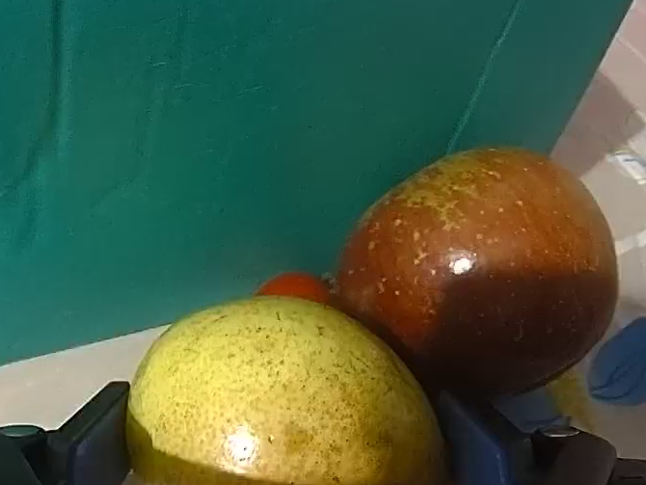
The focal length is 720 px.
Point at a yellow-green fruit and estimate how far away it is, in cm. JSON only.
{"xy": [285, 444], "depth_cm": 11.5}
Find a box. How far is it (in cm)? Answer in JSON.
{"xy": [34, 136], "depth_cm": 12.1}
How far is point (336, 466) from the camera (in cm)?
11.4
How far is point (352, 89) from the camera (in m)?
0.150
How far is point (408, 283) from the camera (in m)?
0.158
